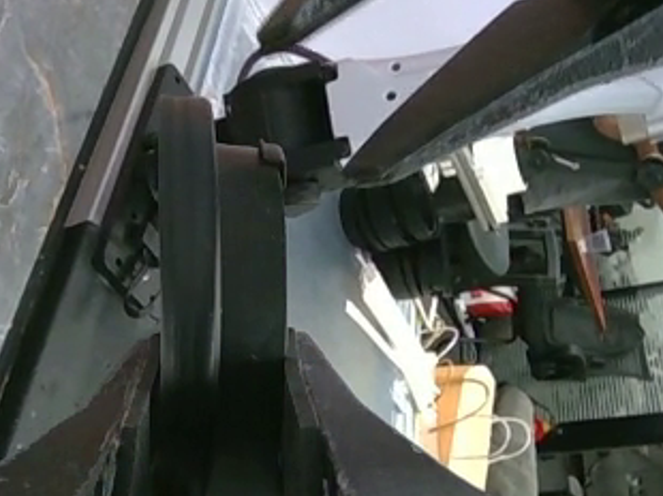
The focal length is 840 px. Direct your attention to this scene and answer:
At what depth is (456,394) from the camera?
1.366 m

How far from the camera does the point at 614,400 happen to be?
4.330 metres

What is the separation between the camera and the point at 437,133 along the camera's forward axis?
6.19 inches

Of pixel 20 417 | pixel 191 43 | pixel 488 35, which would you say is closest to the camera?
pixel 488 35

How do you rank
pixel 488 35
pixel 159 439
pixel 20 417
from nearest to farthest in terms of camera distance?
pixel 159 439 < pixel 488 35 < pixel 20 417

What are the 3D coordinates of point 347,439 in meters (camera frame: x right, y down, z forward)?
(0.002, 0.021, 0.095)

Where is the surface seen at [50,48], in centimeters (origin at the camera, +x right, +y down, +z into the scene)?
(-17.6, -12.6, 50.8)

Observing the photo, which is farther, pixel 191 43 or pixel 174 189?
pixel 191 43

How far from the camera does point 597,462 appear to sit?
4510 millimetres

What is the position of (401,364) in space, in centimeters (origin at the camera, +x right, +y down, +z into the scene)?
(7.8, 13.5, 99.2)

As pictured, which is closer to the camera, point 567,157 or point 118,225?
point 118,225

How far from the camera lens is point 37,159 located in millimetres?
476

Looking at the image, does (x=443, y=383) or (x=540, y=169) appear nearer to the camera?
(x=443, y=383)

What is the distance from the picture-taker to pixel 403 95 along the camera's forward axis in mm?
491

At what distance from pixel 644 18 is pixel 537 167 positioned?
4.963 ft

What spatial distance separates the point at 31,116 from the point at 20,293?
11.0 centimetres

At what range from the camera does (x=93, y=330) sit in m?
0.490

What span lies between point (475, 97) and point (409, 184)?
751 millimetres

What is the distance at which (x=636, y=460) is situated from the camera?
14.691 feet

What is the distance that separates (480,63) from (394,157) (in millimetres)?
26

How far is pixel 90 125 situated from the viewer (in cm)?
53.4

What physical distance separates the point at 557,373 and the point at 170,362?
4.212 m

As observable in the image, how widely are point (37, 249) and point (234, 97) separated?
0.505ft
